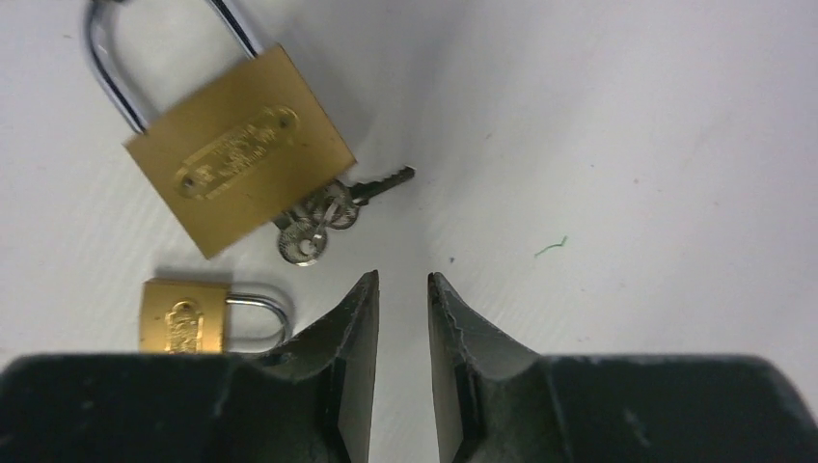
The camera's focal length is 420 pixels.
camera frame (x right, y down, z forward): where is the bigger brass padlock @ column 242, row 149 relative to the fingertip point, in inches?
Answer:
[-2.2, -1.8, -0.2]
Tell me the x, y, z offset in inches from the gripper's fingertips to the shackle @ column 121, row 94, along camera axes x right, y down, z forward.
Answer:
[-4.1, -2.7, 0.1]
